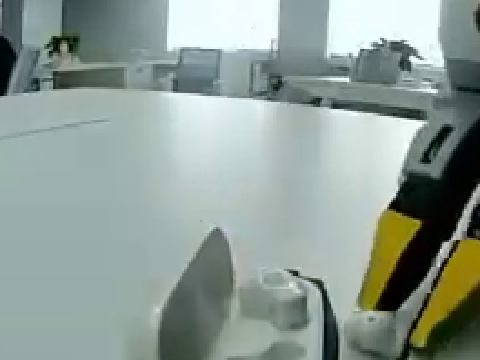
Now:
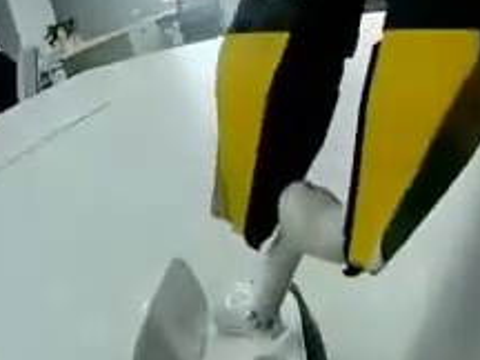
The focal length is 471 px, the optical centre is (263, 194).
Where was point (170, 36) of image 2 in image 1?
[162, 83]
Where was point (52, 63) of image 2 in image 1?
[44, 72]
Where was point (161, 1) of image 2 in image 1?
[164, 48]
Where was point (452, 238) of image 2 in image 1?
hidden
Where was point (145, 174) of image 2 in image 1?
[137, 187]
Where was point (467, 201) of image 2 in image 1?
hidden
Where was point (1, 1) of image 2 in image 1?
out of view
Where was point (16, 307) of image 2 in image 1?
out of view
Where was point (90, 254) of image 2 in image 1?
[74, 236]
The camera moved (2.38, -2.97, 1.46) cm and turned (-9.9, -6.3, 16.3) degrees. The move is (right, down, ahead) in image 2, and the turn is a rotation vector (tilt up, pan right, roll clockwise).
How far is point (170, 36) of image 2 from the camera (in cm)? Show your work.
Same point in image 1: (162, 83)
Lens distortion: too large to triangulate
Estimated depth ≈ 407.7 cm
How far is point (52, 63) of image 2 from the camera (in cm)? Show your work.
Same point in image 1: (44, 72)
Lens distortion: too large to triangulate
Estimated depth ≈ 368.9 cm
